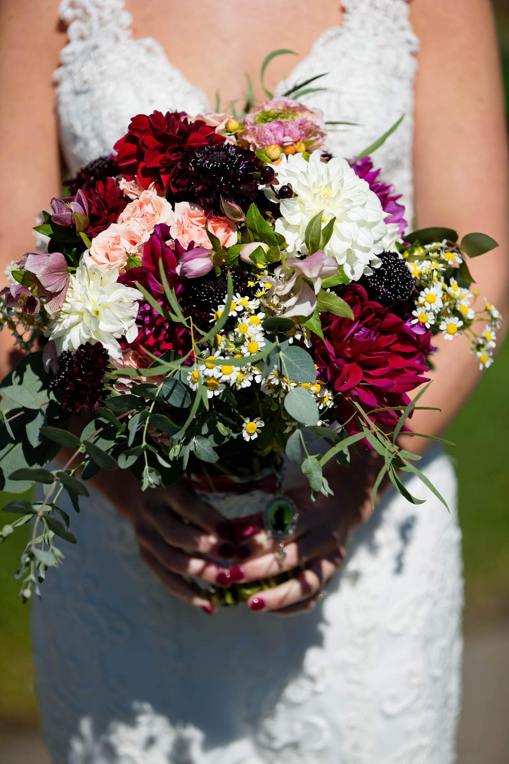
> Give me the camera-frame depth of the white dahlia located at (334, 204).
69.5 centimetres.
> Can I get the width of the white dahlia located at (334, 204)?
9.8 centimetres.
